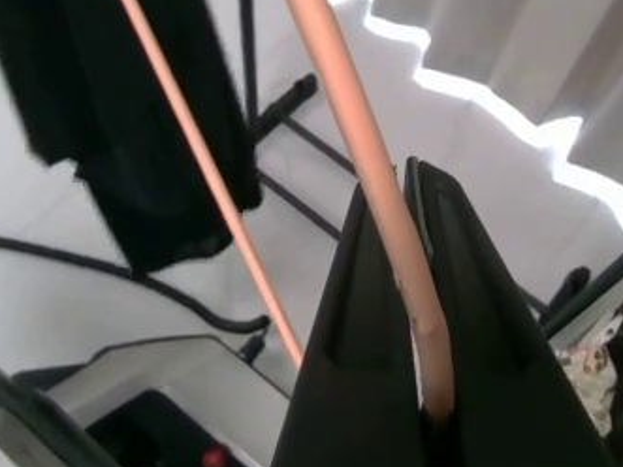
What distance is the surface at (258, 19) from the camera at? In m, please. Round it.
1.5 m.
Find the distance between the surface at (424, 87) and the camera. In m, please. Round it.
1.4 m.
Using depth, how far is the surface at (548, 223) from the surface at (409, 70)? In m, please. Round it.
0.5 m.
